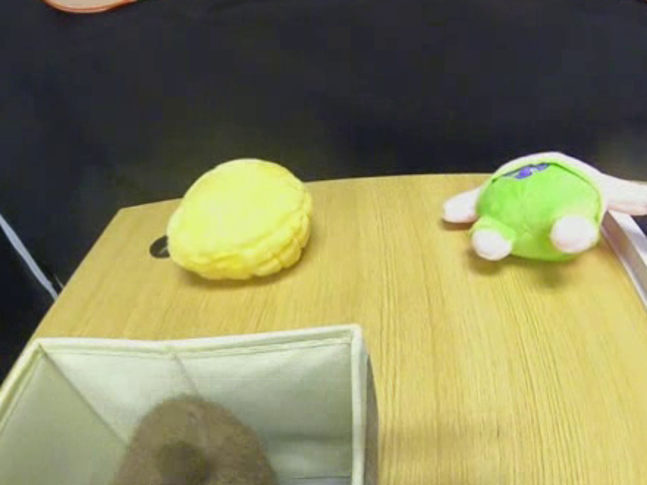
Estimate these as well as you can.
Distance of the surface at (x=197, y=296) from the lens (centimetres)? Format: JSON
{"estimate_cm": 52.6}

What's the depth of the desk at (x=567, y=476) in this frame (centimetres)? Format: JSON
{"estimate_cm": 28.5}

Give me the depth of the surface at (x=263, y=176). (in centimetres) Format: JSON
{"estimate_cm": 53.4}

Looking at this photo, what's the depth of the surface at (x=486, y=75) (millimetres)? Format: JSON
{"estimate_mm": 654}

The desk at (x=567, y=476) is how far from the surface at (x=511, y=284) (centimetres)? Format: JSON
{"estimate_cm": 22.9}

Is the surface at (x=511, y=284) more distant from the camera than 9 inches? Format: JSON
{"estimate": true}

